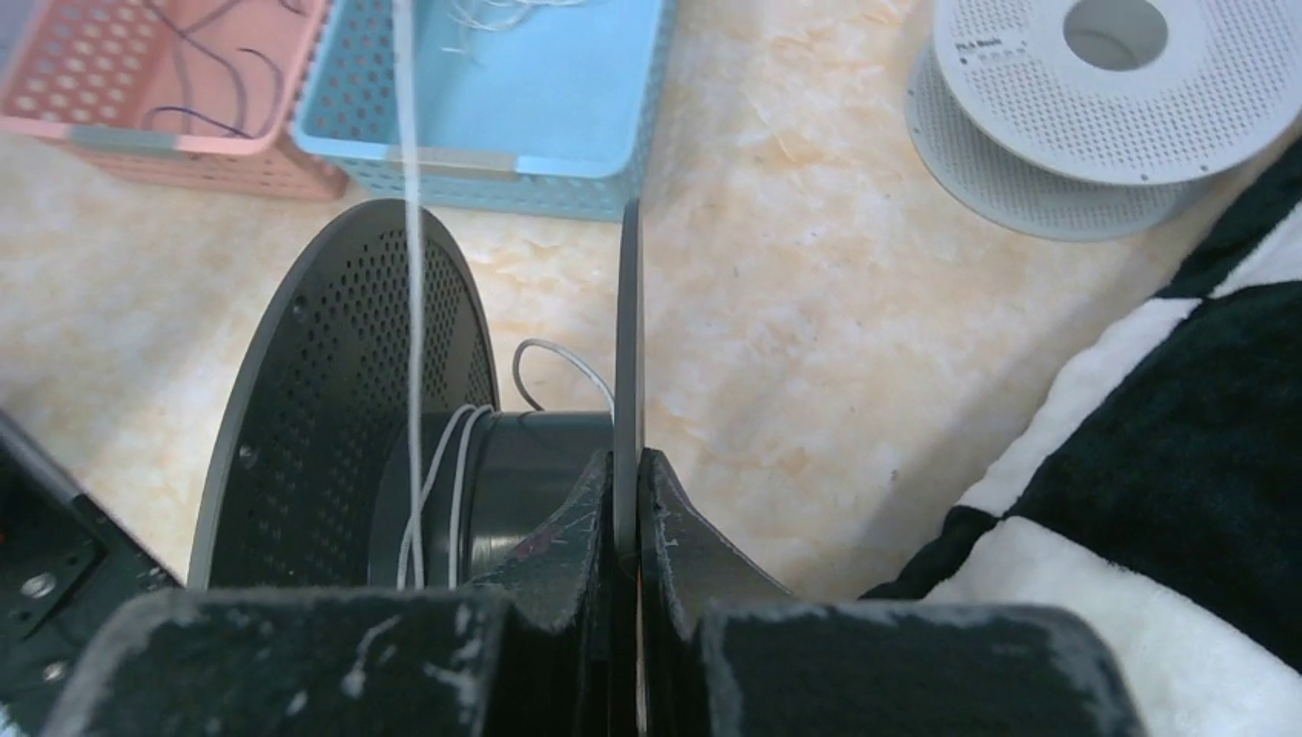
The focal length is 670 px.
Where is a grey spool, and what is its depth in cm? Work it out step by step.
Position in the image: (1060, 208)
Edge pixels: (906, 105), (1147, 227)
Span in the image = √((1147 - 906)² + (227 - 105)²) = 270 px
True span ≈ 16.6 cm
Depth = focal length × true span / span in the image = 670 × 16.6 / 270 = 41.2 cm
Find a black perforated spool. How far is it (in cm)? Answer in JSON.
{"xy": [313, 421], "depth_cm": 13.6}
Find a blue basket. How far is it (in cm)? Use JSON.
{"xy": [535, 106], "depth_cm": 47.6}
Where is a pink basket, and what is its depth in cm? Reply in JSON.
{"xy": [160, 92], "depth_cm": 52.0}
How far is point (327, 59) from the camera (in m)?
0.412
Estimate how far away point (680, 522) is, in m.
0.100
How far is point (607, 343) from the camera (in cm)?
42.4
